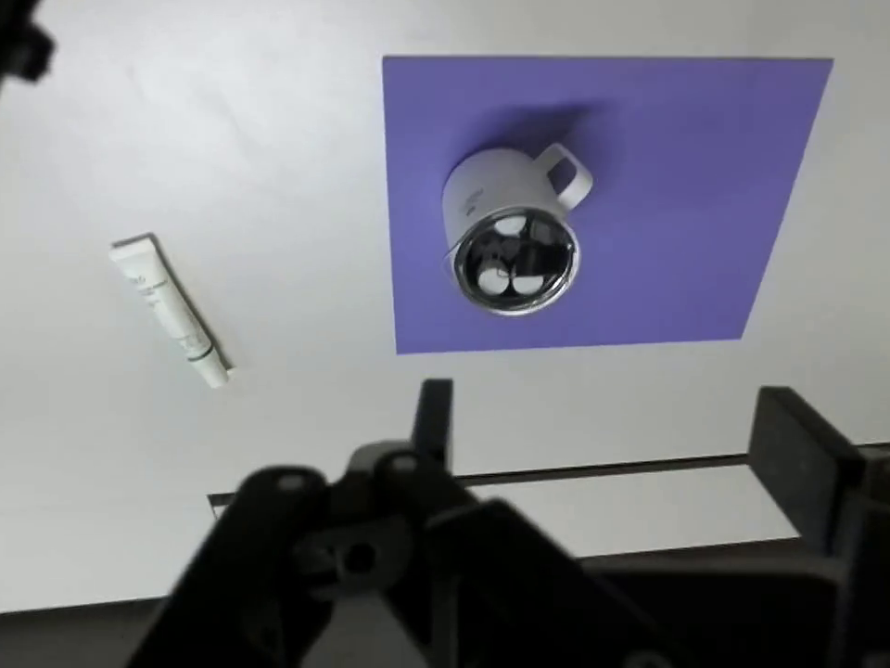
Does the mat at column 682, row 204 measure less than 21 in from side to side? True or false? true
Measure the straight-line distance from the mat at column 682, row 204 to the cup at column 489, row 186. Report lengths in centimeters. I'd say 18.9 cm.
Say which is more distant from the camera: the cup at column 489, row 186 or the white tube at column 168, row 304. The white tube, it's more distant.
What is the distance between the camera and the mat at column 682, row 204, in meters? It's about 0.554 m away.
